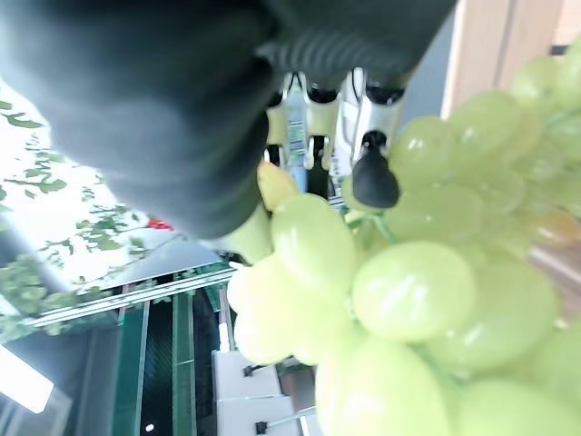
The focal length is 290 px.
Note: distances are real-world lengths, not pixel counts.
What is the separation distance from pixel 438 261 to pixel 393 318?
0.02 meters

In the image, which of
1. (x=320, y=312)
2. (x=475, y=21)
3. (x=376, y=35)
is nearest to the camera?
(x=376, y=35)

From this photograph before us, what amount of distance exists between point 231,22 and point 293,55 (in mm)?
18

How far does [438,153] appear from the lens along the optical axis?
0.333 feet

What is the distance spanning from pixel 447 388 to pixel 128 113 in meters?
0.10

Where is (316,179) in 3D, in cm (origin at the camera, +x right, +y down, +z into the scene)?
(2.2, -2.9, 15.8)

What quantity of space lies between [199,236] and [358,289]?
0.163ft

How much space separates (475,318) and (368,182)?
5.1 cm

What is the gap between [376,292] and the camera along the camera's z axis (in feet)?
0.26

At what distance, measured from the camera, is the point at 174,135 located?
0.05 m

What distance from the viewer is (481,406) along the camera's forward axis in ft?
0.23

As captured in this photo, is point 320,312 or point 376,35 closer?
point 376,35

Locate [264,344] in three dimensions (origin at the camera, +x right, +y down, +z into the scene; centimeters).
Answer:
(-0.4, 3.9, 9.9)

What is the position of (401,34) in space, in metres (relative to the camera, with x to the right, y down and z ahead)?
(0.026, -0.042, 0.061)

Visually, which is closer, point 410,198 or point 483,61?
point 410,198

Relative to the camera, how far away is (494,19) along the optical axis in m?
0.28

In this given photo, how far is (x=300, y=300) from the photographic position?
9.6 centimetres

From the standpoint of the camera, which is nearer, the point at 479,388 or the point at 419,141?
the point at 479,388

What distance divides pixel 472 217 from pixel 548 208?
1.94 inches

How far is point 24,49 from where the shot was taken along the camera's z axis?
4.1 cm

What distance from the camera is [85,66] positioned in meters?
0.04

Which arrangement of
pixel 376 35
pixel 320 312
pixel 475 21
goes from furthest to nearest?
pixel 475 21, pixel 320 312, pixel 376 35

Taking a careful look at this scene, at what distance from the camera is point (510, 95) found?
0.10 metres
